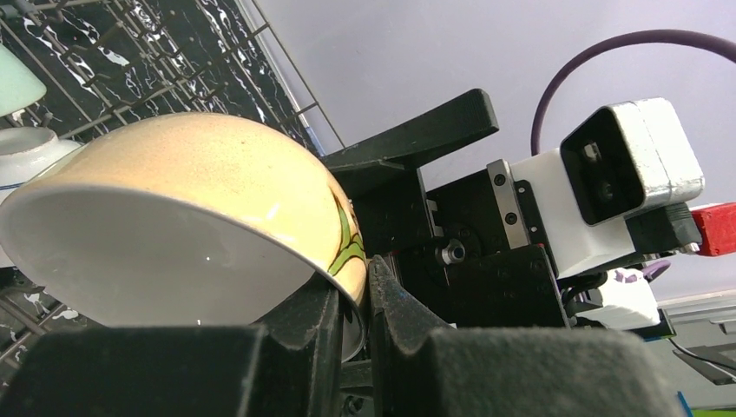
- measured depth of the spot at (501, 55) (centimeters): 65.8
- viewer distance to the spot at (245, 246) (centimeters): 16.3
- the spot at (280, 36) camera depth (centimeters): 75.1
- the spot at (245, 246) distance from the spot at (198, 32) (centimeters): 55.1
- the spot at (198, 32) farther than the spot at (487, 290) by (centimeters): 40.4
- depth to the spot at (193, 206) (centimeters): 8.3
